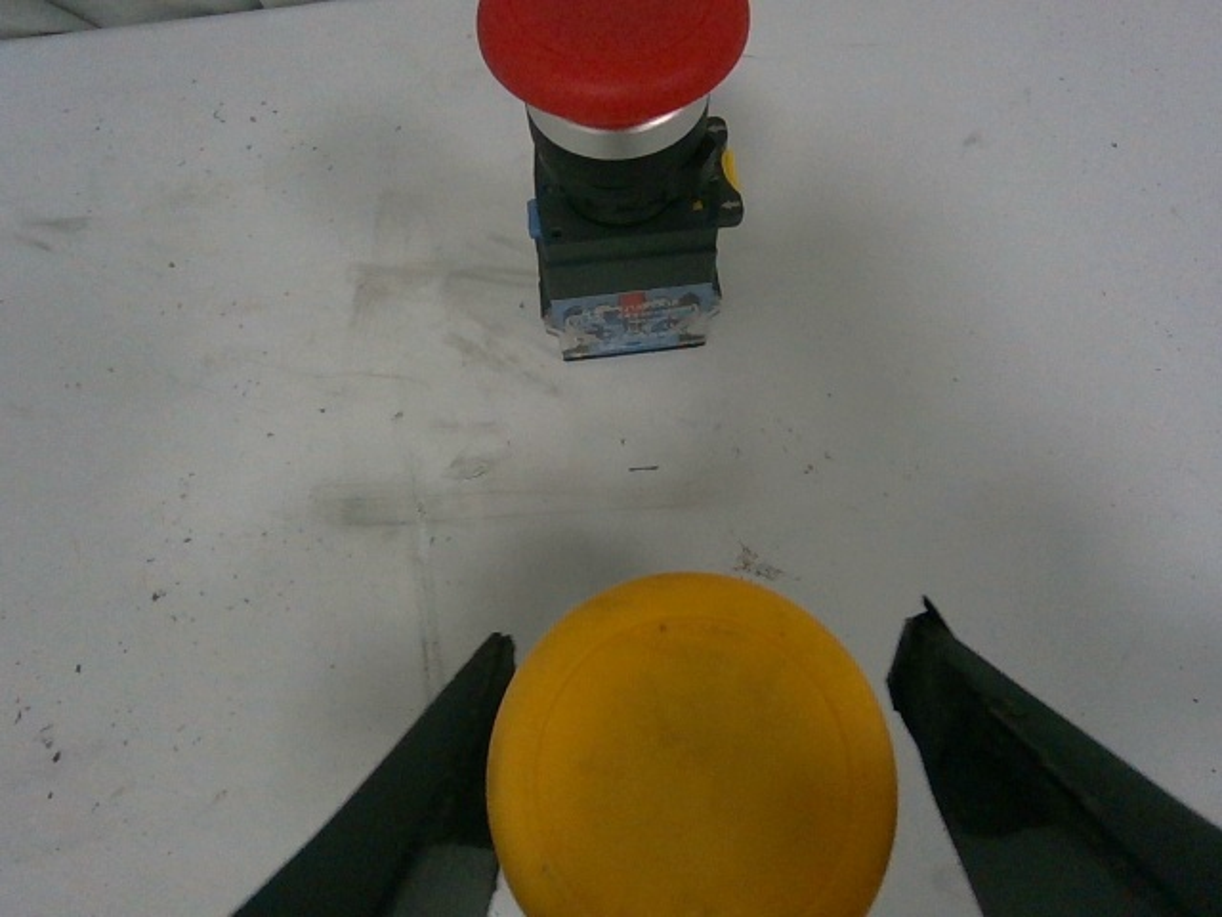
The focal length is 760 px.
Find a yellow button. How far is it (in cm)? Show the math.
Position in the image: (694, 763)
Edge pixels: (491, 745), (890, 745)
Size in pixels = 890 − 491 = 399 px
Actual size ≈ 3.8 cm
Depth = focal length × actual size / size in pixels = 760 × 3.8 / 399 = 7.2 cm
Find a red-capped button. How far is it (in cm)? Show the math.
Position in the image: (613, 65)
Edge pixels: (489, 64), (732, 64)
Size in pixels = 732 − 489 = 243 px
Actual size ≈ 3.2 cm
Depth = focal length × actual size / size in pixels = 760 × 3.2 / 243 = 10.0 cm
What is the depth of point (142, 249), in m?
0.18
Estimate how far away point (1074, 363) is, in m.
0.16
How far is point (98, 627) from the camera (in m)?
0.15
